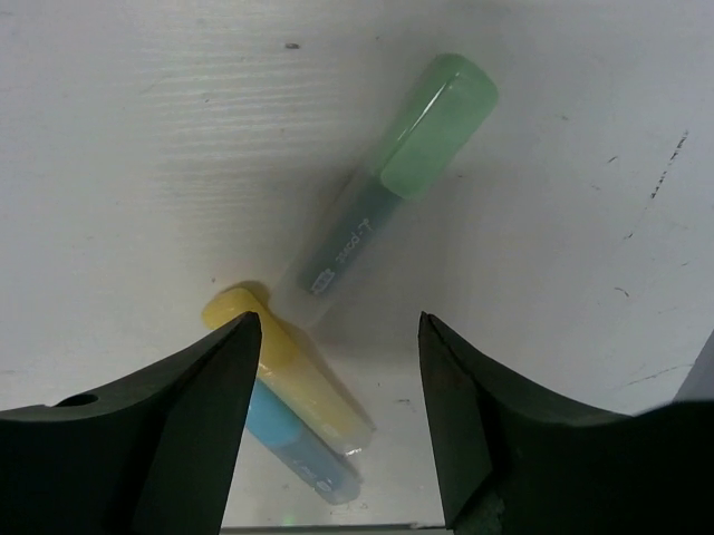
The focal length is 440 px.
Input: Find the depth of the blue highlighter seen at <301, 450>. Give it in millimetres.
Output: Around 229 millimetres.
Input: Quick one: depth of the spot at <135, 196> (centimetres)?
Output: Around 16.4 centimetres.
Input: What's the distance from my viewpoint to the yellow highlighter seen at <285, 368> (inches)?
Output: Around 7.7 inches.
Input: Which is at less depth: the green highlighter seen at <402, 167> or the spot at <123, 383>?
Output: The spot at <123, 383>.
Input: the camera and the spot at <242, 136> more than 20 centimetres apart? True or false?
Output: False.
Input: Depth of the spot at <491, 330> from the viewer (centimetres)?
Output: Around 20.6 centimetres.
